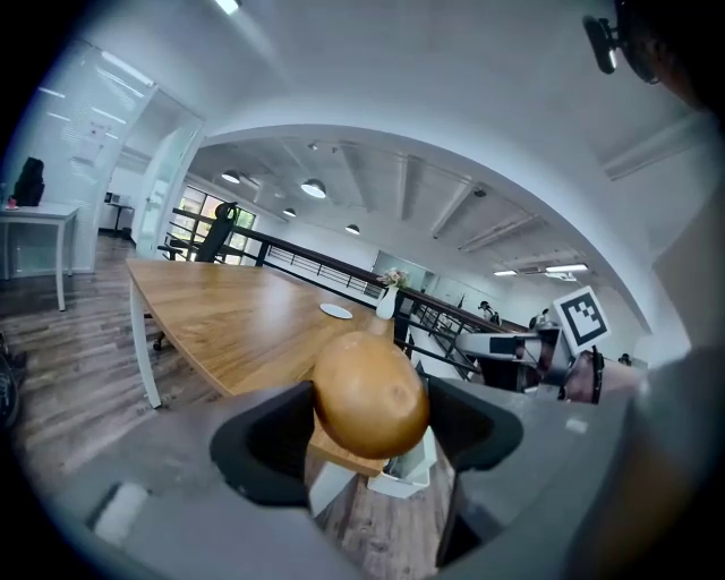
Find the food and give the pixel. Don't guess: give 'n/a' if it isn't shown.
Answer: (x=370, y=391)
